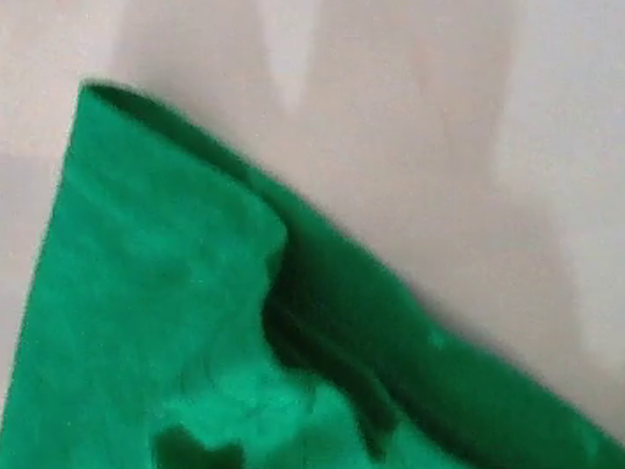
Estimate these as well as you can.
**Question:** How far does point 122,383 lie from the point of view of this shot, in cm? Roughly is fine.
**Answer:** 15 cm

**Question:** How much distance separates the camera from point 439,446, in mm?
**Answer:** 107 mm

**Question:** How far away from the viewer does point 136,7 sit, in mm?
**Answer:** 177 mm

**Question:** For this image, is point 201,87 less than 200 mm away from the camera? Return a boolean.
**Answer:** true

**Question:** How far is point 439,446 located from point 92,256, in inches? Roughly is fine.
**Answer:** 3 in

